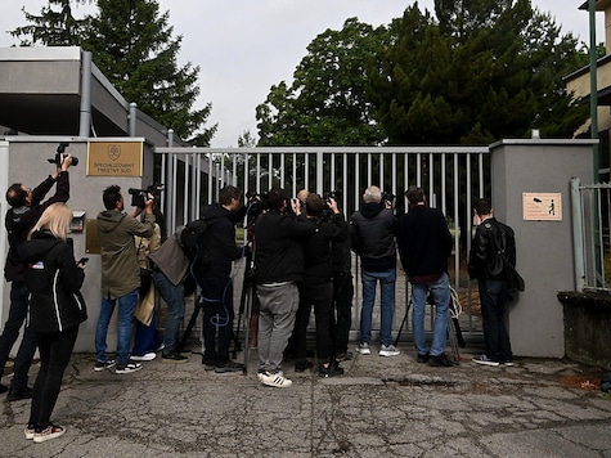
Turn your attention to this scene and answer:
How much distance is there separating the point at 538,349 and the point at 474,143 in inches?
322

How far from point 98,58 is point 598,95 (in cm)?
2603

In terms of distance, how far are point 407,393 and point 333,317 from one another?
114cm

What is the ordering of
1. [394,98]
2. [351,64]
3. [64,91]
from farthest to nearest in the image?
[351,64]
[394,98]
[64,91]

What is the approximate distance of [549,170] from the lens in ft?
19.5

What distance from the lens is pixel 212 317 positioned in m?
5.15

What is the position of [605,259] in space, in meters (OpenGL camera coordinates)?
(3.67, -0.37, -6.28)

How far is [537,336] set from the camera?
5876 millimetres

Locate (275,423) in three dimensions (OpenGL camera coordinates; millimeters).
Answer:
(-235, -1525, -3864)

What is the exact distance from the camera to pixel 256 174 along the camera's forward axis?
254 inches

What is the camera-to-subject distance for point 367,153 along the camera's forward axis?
6.24 metres

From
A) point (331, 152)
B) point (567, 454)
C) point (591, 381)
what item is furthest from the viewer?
point (331, 152)

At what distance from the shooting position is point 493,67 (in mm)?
14571

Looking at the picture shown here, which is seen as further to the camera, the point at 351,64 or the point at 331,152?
the point at 351,64

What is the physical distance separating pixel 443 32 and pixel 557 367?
1773 centimetres

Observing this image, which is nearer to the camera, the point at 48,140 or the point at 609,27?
the point at 48,140

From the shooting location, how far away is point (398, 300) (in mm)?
10005

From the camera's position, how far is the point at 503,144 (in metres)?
5.94

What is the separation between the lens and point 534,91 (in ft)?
49.9

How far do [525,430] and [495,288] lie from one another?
196cm

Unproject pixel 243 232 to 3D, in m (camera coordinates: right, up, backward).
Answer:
(-0.73, -0.04, -5.75)

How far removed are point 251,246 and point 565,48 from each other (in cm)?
3908

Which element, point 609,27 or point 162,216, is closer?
point 162,216
